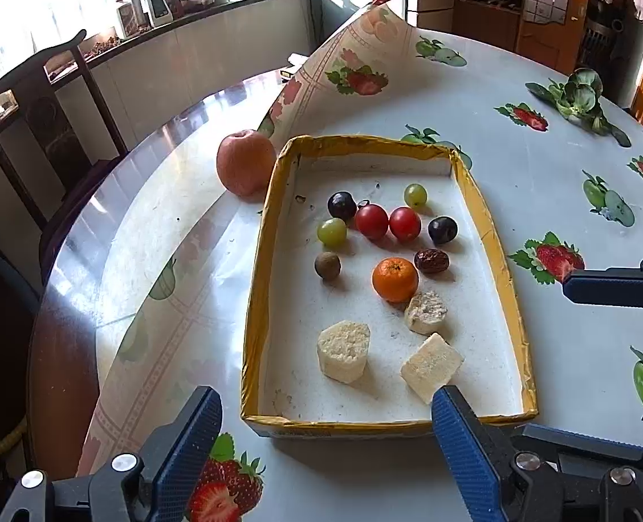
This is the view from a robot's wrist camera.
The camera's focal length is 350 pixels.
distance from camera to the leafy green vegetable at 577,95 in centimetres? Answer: 44.7 centimeters.
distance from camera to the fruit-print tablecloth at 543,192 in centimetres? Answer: 35.9 centimeters.
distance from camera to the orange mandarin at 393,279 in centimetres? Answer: 25.5 centimeters.
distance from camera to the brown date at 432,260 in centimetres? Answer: 27.9 centimeters.
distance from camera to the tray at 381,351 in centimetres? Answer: 24.4 centimeters.
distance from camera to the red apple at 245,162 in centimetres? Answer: 34.7 centimeters.
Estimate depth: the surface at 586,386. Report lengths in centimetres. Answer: 20.7 centimeters.
